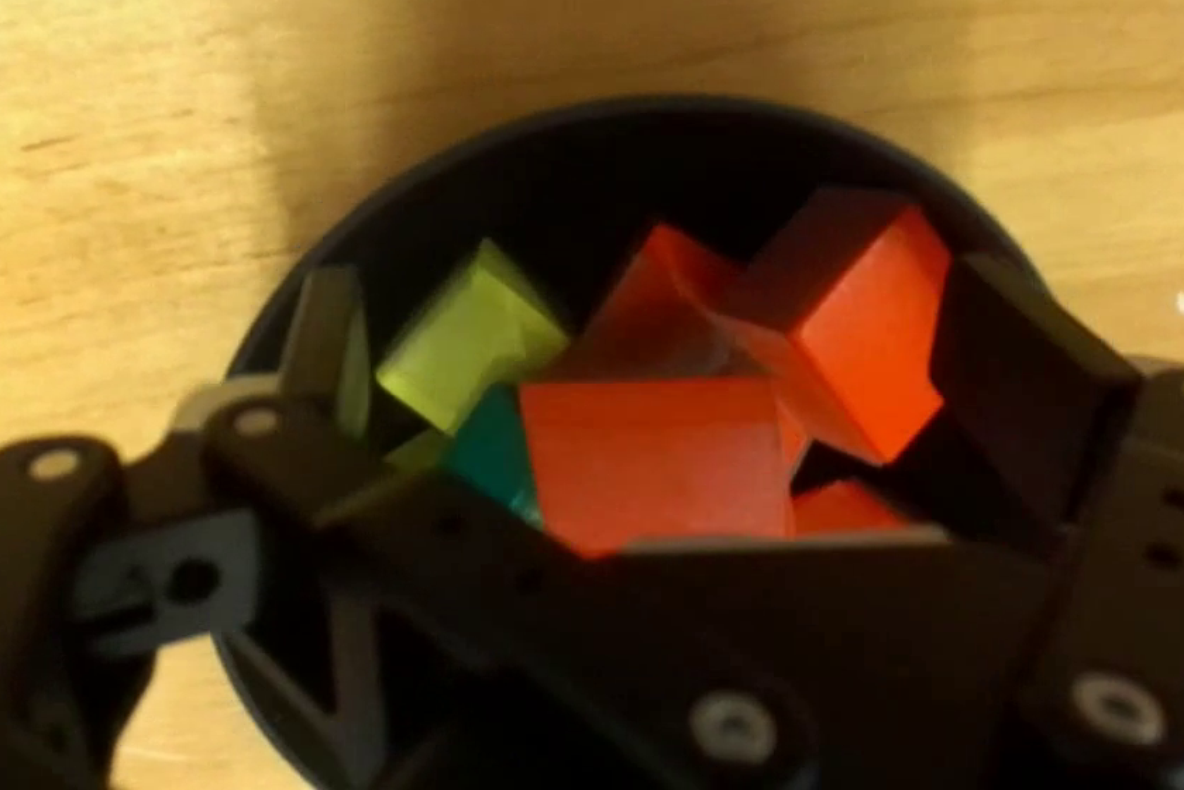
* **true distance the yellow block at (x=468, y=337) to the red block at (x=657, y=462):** 5.0 cm
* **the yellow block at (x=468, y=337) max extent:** 3.6 cm
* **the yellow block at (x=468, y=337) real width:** 2.3 cm
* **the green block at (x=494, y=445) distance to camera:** 20.5 cm
